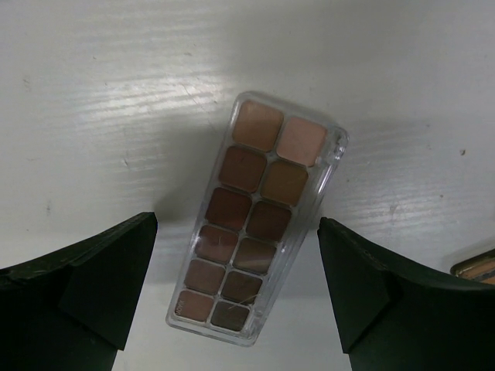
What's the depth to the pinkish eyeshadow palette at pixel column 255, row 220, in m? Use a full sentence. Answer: Measured from the camera, the pinkish eyeshadow palette at pixel column 255, row 220 is 0.151 m away.
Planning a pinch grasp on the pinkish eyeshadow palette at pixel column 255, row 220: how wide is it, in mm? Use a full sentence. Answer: The estimated width of the pinkish eyeshadow palette at pixel column 255, row 220 is 55 mm.
